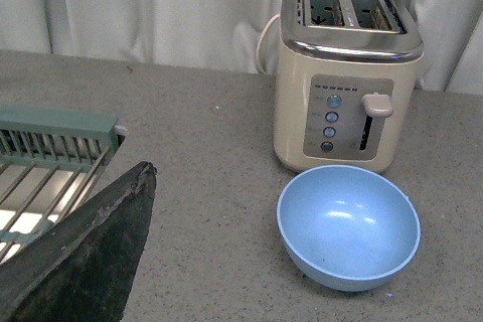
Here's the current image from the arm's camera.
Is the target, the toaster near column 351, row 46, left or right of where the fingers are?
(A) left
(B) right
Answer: B
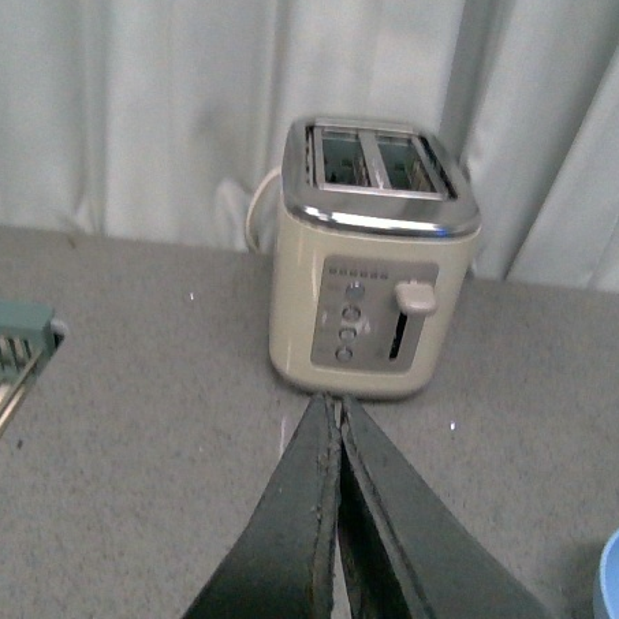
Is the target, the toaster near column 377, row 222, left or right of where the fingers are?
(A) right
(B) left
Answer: A
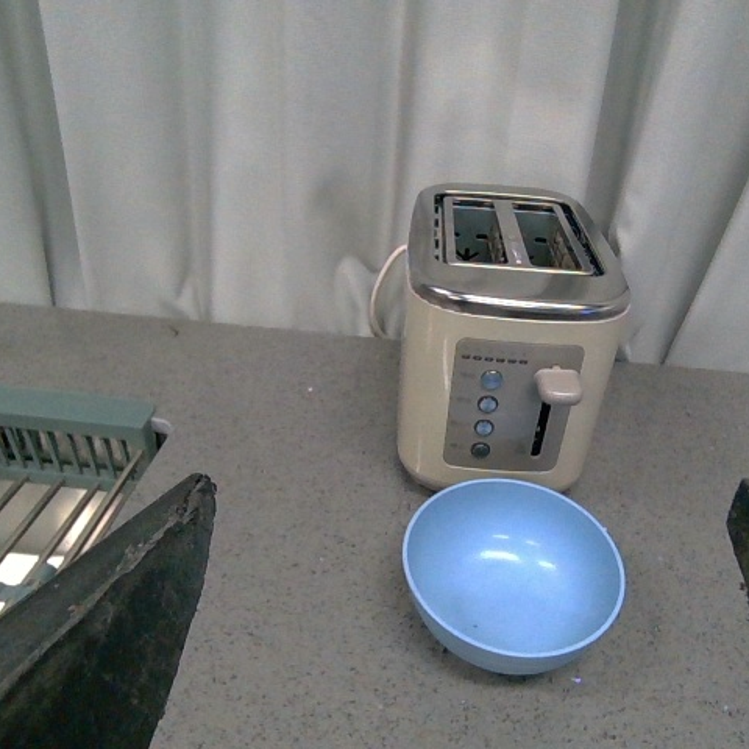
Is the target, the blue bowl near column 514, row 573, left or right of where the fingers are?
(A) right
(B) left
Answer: A
